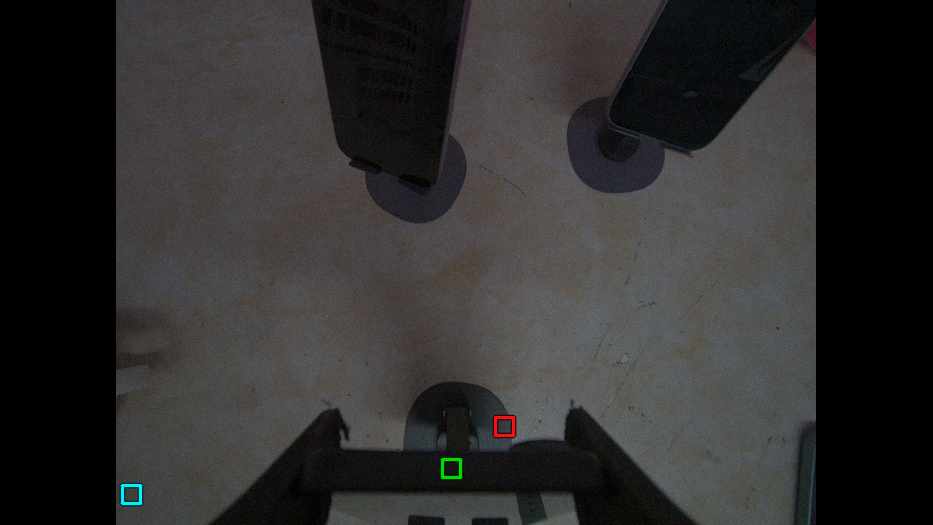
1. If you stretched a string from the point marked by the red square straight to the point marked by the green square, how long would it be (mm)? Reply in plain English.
roughly 188 mm
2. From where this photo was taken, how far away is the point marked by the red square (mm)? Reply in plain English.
That's 234 mm.
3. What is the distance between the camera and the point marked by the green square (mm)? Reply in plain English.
65 mm, roughly.
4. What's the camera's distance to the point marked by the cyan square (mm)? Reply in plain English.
Around 216 mm.
